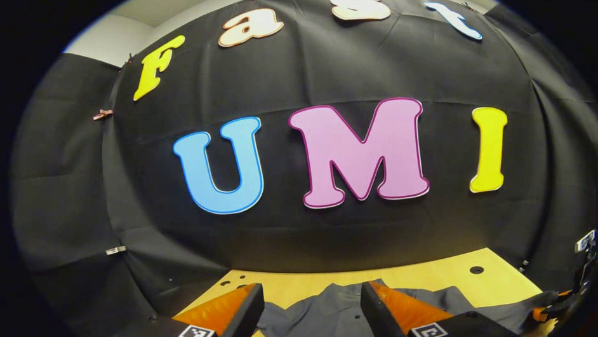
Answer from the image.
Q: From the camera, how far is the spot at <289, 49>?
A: about 0.519 m
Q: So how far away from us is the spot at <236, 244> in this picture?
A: about 0.650 m
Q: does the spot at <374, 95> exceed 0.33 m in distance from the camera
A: yes
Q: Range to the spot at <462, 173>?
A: about 0.455 m
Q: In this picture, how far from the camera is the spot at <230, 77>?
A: about 0.562 m
